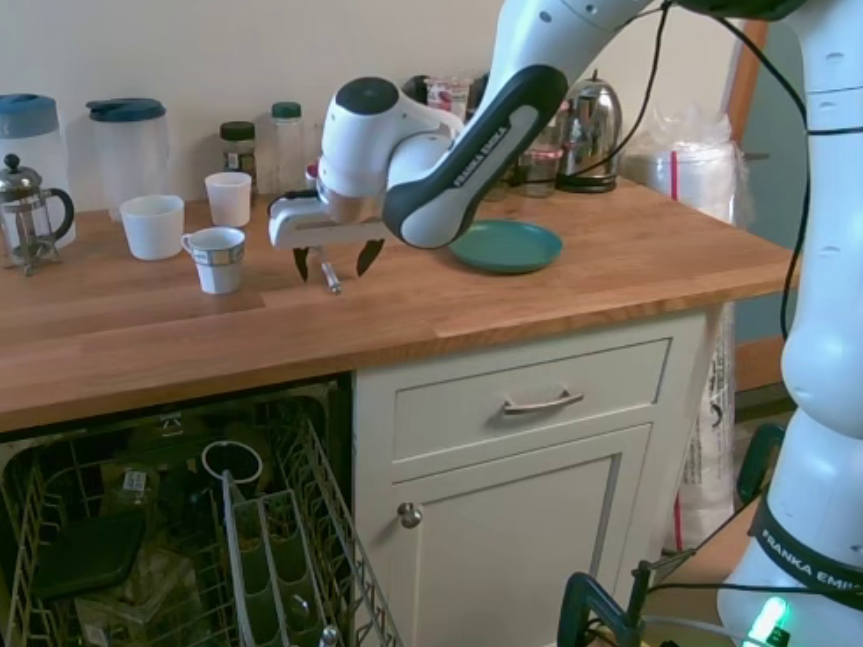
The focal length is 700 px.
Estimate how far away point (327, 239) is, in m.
0.951
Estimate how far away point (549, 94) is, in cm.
64.4
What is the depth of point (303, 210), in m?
0.896
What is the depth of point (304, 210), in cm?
89.6
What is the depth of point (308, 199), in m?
0.898
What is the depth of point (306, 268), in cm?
100.7
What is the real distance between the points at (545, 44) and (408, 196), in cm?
20.1
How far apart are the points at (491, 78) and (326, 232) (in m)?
0.344
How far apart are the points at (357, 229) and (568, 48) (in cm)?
39.1
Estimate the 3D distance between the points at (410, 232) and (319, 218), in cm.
18.5
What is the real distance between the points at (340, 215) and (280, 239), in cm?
9.7
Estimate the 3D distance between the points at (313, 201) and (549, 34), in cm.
37.3
